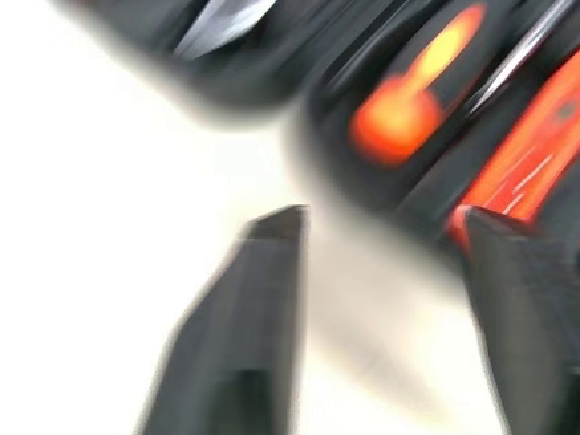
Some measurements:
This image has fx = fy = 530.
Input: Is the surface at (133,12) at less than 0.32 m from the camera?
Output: Yep
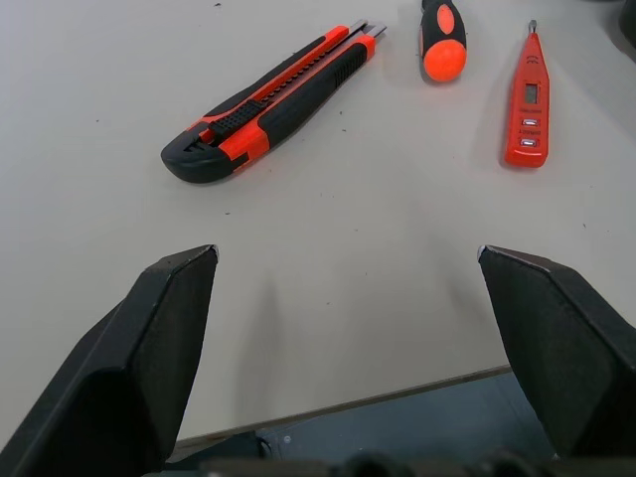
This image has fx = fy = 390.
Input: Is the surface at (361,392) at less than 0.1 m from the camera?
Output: Nope
